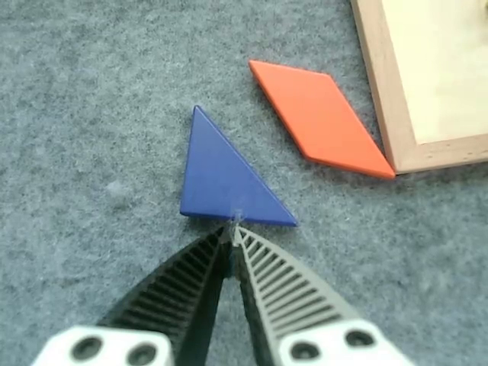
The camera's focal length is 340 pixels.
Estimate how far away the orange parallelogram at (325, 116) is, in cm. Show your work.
Actual size: about 2.5 cm
Endpoints: (293, 138), (347, 102)
Apparent size = sqrt((347 - 293)^2 + (138 - 102)^2) = 65 px
Distance from the camera = focal length * actual size / apparent size = 340 * 2.5 / 65 = 13.1 cm
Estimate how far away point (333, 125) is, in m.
0.133
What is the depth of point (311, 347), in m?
0.072
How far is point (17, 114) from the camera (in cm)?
15.9
